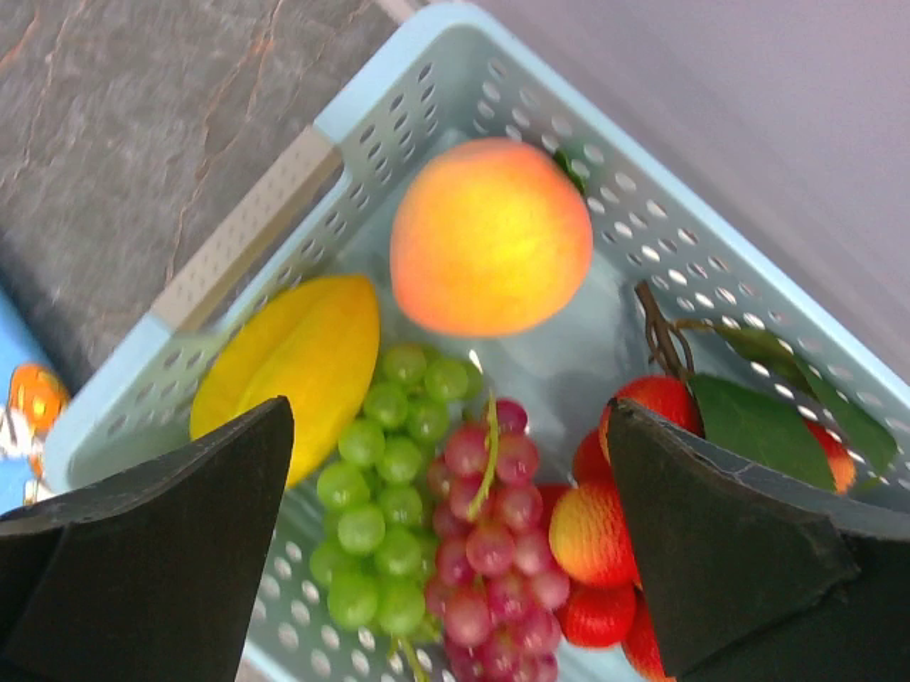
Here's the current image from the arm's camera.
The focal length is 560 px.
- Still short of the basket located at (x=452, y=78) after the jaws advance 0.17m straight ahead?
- no
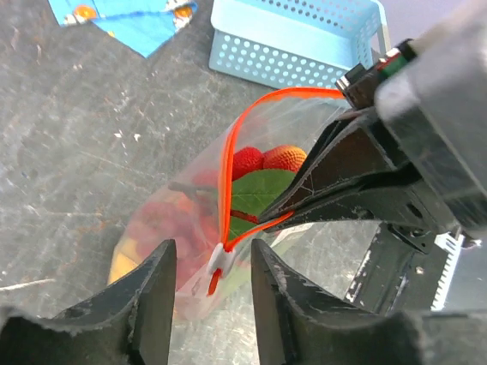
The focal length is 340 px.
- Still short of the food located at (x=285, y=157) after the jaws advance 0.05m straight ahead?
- yes
